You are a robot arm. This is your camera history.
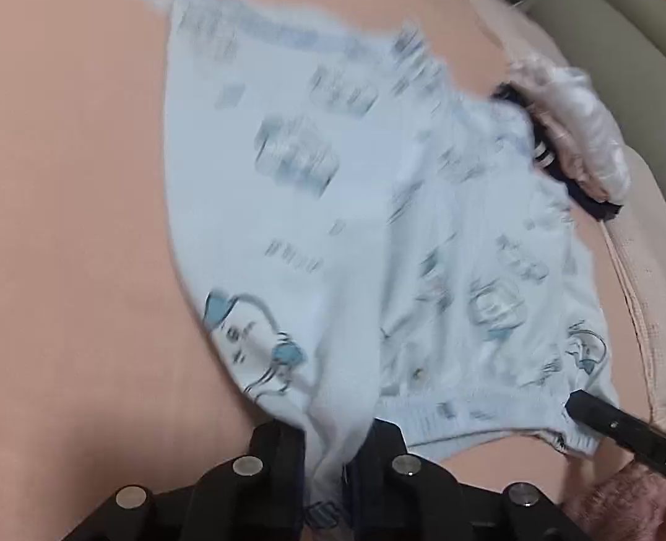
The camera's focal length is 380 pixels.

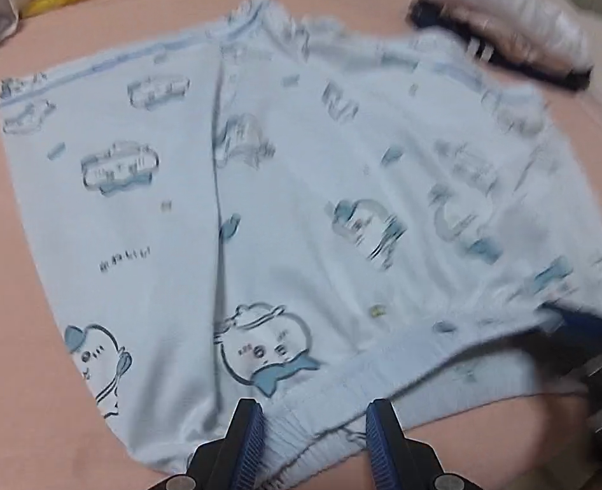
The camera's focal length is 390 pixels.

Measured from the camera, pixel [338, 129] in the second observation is 21 centimetres away.
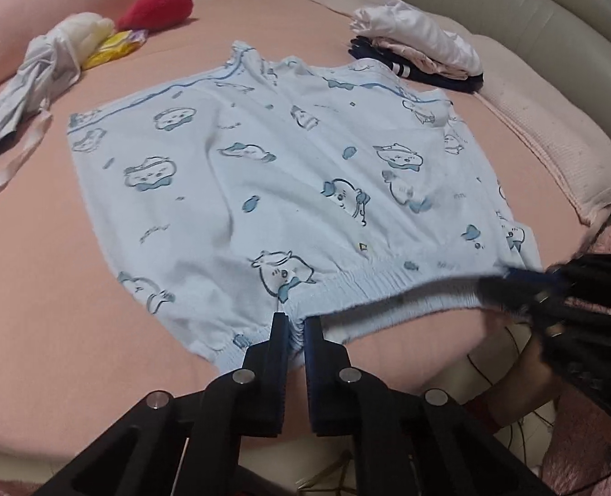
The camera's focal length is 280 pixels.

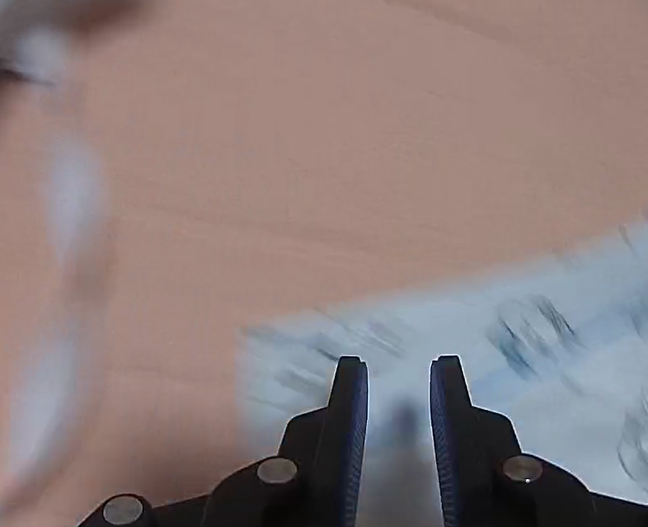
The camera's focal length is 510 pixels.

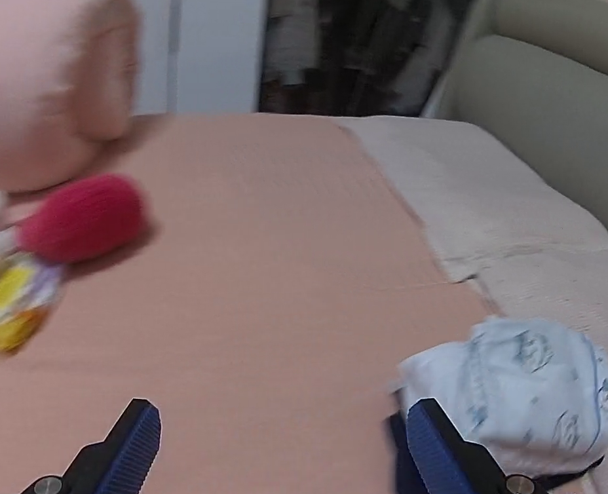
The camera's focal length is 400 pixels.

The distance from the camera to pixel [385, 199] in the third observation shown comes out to 17 centimetres.
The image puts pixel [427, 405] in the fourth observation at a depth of 16 centimetres.
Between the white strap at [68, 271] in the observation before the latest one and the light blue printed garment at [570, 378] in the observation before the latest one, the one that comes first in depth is the white strap.
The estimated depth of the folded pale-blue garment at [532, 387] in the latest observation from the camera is 28 centimetres.
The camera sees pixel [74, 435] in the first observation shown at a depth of 8 centimetres.
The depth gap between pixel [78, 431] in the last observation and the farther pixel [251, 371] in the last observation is 9 centimetres.
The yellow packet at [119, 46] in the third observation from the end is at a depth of 32 centimetres.
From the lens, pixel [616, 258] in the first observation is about 41 centimetres away.
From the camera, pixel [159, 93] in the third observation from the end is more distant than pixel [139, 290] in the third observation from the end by 11 centimetres.
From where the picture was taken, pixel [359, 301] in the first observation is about 13 centimetres away.
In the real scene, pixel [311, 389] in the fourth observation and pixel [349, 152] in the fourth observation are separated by 10 centimetres, point to point.
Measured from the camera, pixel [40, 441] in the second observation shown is 10 centimetres away.
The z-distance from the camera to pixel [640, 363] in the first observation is 33 centimetres.
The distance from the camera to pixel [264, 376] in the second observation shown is 12 centimetres.
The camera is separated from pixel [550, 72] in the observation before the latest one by 28 centimetres.
